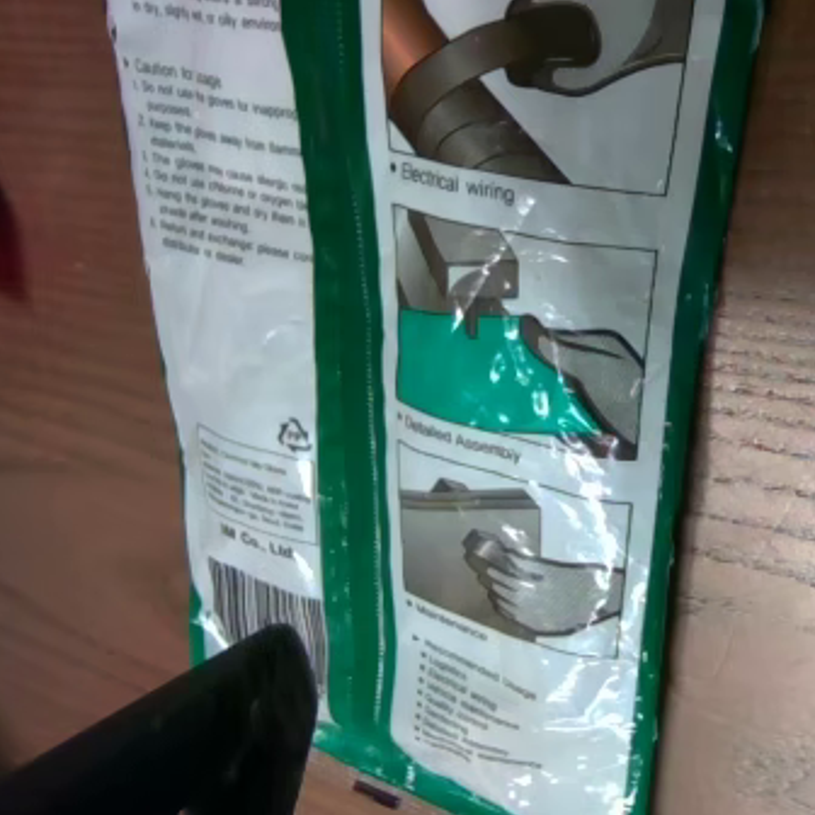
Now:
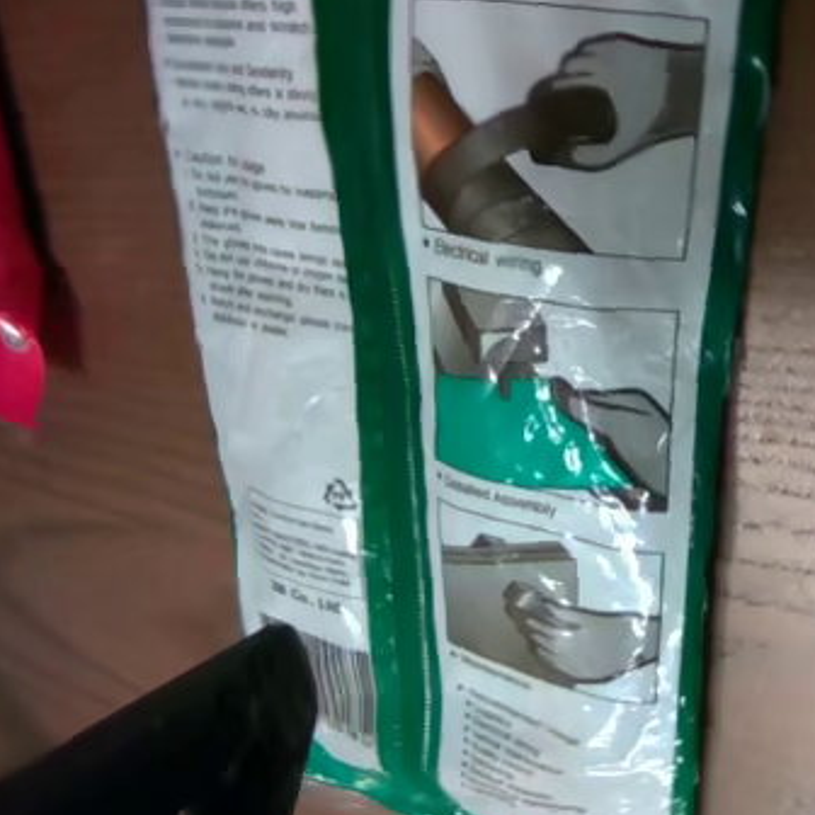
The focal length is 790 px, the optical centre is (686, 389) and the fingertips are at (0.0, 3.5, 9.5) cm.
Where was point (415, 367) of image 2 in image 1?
[378, 301]
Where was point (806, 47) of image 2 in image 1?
out of view
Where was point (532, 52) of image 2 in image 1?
out of view
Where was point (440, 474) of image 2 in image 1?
[400, 415]
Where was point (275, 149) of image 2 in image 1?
[232, 61]
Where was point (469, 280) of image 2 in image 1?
[437, 208]
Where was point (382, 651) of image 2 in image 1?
[335, 599]
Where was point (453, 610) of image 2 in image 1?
[410, 557]
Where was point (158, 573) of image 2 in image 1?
[102, 515]
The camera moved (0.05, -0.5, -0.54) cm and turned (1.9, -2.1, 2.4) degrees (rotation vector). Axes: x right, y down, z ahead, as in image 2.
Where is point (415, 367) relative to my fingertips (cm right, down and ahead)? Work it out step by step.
In image 1: (378, 301)
Lens distortion: small
Corrected for the turn = (378, 301) rotated by (-1.9, 2.1, -2.4) degrees = (409, 341)
Parallax in y = 341 - 367 = -26 px
Pixels from centre = 341 - 389 = -48 px
Depth = (focal length * move down - pixels from centre * move ahead) / parallax = (790 * (-0.5) - (-48) * (-0.54)) / (-26) = (-395 - 25.92) / (-26) = -420.92 / (-26) = 16.2 cm
Right of the camera = (x - centre x) * depth / focal length = (415 - 686) * 16.2 / 790 = -5.6 cm
Down from the camera = (y - centre y) * depth / focal length = (367 - 389) * 16.2 / 790 = -0.5 cm
Offset = (right, down, depth) - fingertips = (-5.6, -0.5, 16.2) - (0.0, 3.5, 9.5) = (-5.6, -4.0, 6.7) cm
If I closed now, would that point be between the fingertips? no
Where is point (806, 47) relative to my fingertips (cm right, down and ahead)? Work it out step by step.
In image 1: out of view, so can't triangulate
Depth ~ 12.7 cm
Right of the camera = (x - centre x) * depth / focal length = (806 - 686) * 12.7 / 790 = 1.9 cm
Down from the camera = (y - centre y) * depth / focal length = (47 - 389) * 12.7 / 790 = -5.5 cm
Offset = (right, down, depth) - fingertips = (1.9, -5.5, 12.7) - (0.0, 3.5, 9.5) = (1.9, -9.0, 3.2) cm
If I closed now, would that point be between the fingertips? no
